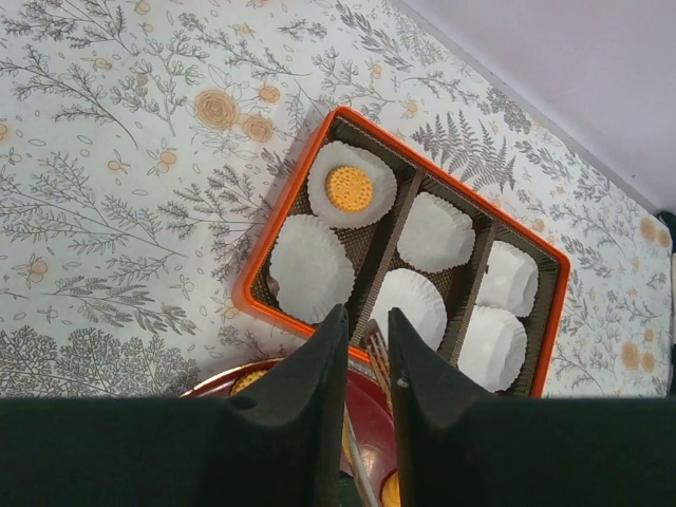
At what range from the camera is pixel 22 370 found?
0.343 meters

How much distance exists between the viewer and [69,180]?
37.5 centimetres

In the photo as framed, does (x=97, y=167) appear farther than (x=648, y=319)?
No

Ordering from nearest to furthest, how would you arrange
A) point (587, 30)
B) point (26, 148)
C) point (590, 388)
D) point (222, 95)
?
point (26, 148), point (222, 95), point (587, 30), point (590, 388)

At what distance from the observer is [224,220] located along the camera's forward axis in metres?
0.417

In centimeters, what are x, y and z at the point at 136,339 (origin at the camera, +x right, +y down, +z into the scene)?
(-15.9, 6.9, 37.4)

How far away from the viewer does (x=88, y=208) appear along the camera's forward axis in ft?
1.236

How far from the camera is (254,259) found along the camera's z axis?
14.98 inches

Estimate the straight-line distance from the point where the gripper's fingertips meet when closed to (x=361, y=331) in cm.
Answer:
26.0

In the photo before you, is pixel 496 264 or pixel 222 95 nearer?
pixel 222 95

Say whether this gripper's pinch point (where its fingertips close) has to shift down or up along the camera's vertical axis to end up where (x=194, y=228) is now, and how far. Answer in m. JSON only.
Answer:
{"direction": "up", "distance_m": 0.042}

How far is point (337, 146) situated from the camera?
1.493ft

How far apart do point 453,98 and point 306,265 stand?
29.2 centimetres

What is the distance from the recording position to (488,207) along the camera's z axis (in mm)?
472

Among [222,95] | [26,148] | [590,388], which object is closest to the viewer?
[26,148]

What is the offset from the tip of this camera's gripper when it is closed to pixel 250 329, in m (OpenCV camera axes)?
(-0.087, 0.047, 0.260)

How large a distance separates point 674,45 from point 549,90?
0.150m

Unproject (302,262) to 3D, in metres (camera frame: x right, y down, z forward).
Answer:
(-0.031, 0.008, 0.421)

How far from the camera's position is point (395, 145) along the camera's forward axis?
0.440 metres

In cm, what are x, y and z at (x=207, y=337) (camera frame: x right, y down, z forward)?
(-11.0, 7.1, 39.4)

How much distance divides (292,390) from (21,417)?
0.051 meters

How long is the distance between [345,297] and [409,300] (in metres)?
0.074

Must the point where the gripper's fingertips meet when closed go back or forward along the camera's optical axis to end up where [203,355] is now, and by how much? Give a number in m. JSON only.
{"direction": "forward", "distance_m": 0.242}

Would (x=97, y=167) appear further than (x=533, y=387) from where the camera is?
No

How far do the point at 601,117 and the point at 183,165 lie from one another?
54.0 centimetres

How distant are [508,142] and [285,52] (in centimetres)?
29.9

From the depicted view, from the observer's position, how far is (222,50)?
17.47 inches
